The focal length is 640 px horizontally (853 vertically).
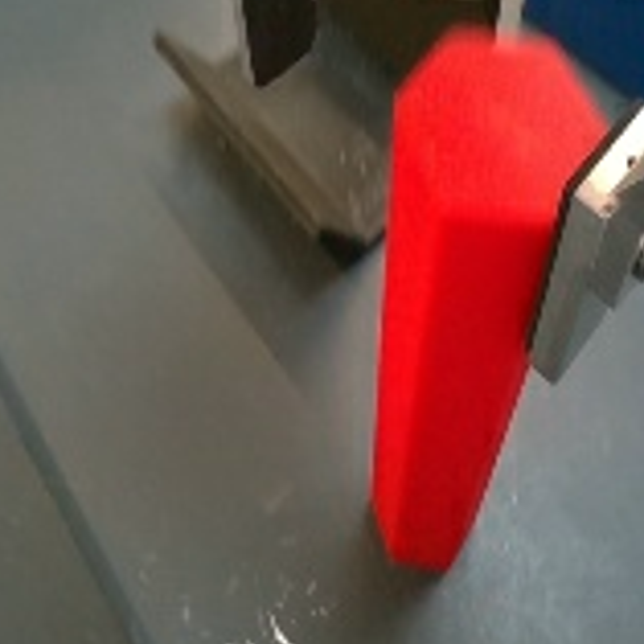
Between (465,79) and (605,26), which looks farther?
(605,26)

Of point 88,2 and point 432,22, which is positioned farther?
point 88,2

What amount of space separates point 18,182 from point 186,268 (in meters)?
0.095

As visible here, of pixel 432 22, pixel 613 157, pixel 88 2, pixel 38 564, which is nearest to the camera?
pixel 613 157

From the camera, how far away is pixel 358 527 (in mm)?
243

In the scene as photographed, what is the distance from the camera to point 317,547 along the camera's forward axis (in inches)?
9.46

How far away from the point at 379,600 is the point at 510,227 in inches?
5.78

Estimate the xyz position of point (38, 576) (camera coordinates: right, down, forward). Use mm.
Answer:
(-92, 62, 217)

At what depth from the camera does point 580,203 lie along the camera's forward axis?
0.346 ft

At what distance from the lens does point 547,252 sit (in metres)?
0.118

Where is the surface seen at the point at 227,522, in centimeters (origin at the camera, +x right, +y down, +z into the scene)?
(-3.5, 5.7, 24.5)

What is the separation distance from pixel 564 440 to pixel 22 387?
0.728ft

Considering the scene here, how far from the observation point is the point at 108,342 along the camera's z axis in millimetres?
280

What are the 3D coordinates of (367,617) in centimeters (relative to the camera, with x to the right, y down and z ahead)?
(1.6, 7.9, 22.9)

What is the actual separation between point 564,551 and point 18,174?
280mm

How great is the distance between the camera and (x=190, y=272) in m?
0.294

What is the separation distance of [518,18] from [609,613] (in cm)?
25.2

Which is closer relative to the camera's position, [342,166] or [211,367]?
[211,367]

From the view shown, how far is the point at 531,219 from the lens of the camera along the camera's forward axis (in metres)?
0.113

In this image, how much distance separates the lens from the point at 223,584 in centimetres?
23.6

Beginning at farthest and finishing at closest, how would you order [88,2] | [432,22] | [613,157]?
[88,2] > [432,22] > [613,157]

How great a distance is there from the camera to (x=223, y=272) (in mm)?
293

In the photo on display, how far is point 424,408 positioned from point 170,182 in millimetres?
197
